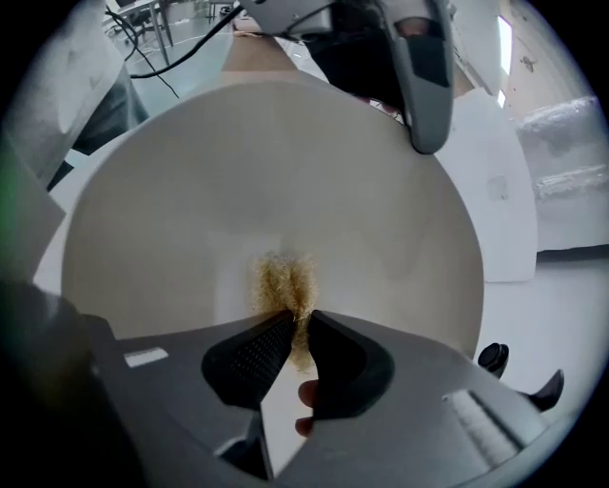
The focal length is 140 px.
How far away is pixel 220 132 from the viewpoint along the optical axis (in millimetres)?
78

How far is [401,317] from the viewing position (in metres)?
0.113

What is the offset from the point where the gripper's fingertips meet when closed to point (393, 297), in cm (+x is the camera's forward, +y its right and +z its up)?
(1.1, 9.4, -0.3)

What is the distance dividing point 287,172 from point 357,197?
0.173 feet

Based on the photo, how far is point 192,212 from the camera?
0.092m

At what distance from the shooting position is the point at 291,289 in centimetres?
10.7

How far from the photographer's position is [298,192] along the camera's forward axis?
0.096 m

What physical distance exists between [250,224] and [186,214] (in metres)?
0.054

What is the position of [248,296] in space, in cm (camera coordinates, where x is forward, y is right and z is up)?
(10.6, -4.3, -4.6)

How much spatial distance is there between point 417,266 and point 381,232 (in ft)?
0.182

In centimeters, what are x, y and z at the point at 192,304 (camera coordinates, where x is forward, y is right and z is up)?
(10.0, -9.5, -5.7)

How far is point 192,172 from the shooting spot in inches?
3.26

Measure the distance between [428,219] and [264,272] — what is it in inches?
6.03

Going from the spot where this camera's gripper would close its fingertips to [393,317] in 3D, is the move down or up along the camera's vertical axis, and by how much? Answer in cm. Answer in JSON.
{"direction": "down", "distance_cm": 2.4}

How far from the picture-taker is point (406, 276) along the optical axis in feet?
0.380

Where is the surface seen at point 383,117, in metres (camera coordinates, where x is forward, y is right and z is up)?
(0.076, 0.058, 0.087)

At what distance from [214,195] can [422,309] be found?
20.7 cm

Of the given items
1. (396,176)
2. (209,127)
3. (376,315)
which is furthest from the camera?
(376,315)

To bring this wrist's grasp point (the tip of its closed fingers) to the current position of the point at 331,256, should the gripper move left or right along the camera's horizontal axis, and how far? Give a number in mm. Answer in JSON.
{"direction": "right", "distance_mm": 30}

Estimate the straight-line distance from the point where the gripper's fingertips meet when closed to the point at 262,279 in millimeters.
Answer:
34

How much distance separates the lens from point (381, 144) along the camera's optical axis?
0.087m

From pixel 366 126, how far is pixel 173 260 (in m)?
0.184

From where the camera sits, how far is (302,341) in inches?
4.03

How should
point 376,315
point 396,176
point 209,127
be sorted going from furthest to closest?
point 376,315 > point 396,176 > point 209,127

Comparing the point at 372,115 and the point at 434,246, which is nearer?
the point at 372,115

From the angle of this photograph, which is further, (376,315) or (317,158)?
(376,315)

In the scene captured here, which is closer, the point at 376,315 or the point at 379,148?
the point at 379,148
